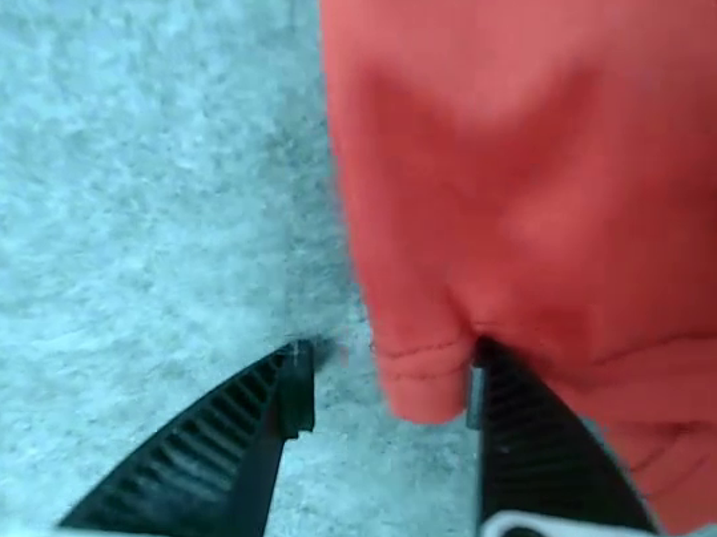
The distance between the lens and point <317, 407> is 124 millimetres.
Measured in 3D, the distance from point <411, 411> to point <298, 472> is 31 millimetres.
From the viewpoint of this photo, point <347, 305> is 111 millimetres away.
From the viewpoint of this photo, point <411, 411> is 120 millimetres away.
Point <16, 57> appears at a camera distance of 86 millimetres.
From the lens, point <172, 500> is about 86 millimetres away.
